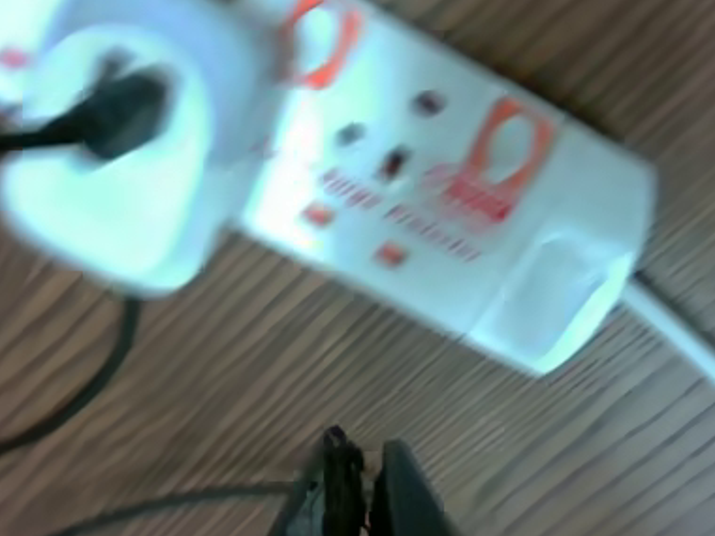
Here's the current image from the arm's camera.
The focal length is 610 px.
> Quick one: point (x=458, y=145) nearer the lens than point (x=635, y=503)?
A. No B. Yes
B. Yes
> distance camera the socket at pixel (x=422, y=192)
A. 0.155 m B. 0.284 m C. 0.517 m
A. 0.155 m
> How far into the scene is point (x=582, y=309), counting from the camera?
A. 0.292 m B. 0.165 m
B. 0.165 m
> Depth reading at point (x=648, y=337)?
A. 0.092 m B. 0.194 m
B. 0.194 m
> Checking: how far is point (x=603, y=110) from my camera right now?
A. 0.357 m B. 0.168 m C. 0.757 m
B. 0.168 m
